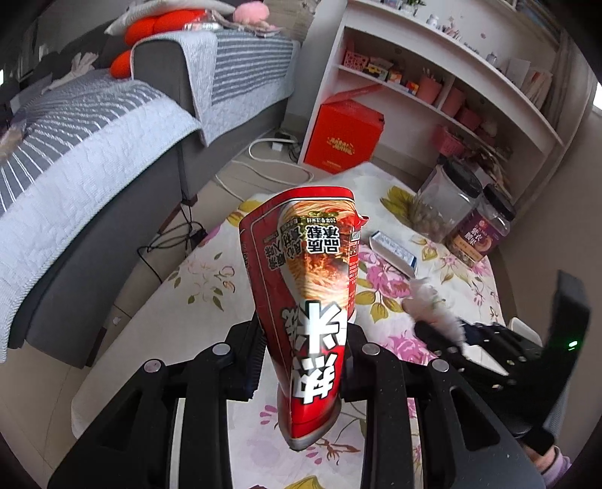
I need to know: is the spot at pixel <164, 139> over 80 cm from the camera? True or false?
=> false
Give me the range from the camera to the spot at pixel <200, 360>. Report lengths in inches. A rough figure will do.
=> 3 in
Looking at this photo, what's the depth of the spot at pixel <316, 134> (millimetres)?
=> 861 mm
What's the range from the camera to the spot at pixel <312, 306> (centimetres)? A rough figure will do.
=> 7 cm
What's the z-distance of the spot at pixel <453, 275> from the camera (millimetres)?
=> 382 mm
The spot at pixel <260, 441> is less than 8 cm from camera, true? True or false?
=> false
